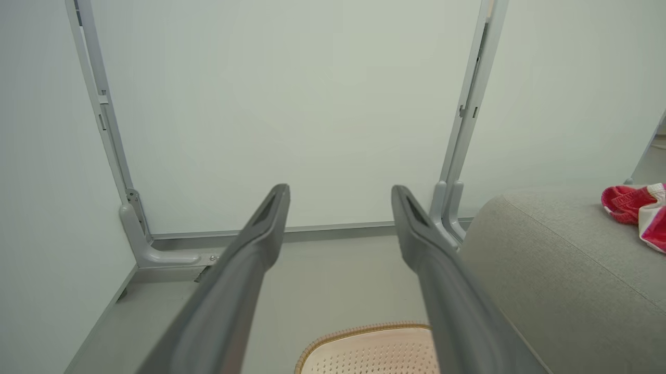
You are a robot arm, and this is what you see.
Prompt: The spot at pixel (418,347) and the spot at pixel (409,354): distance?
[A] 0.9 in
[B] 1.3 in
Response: A

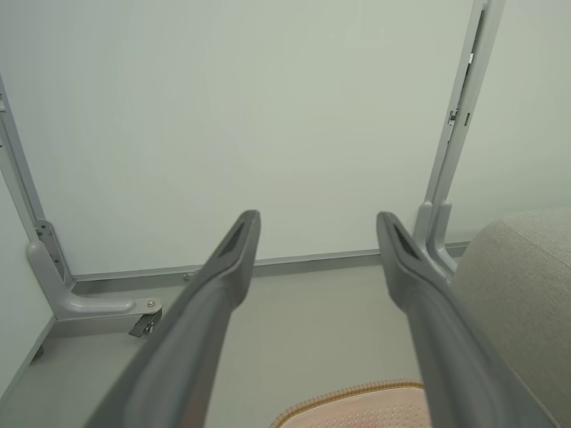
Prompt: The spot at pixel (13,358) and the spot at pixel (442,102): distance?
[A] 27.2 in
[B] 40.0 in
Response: B

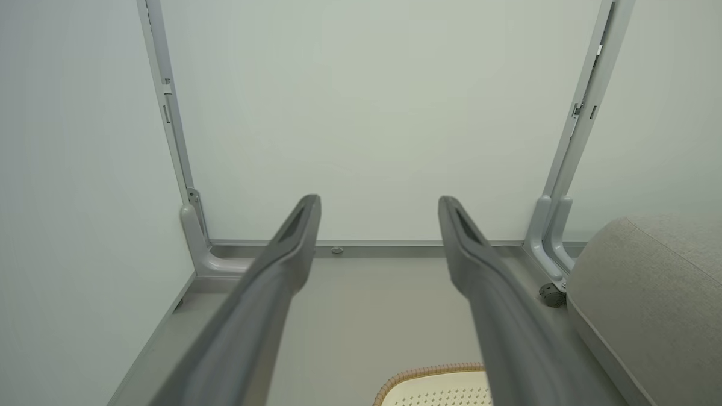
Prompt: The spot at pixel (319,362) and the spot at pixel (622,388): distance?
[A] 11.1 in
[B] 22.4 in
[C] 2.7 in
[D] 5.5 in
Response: B

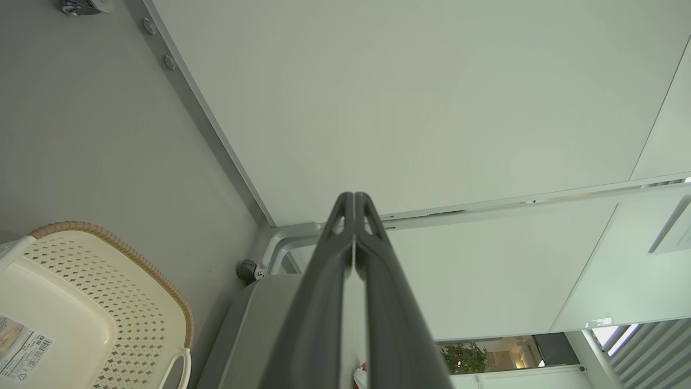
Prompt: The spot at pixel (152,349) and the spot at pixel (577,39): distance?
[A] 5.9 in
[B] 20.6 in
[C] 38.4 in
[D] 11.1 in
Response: C

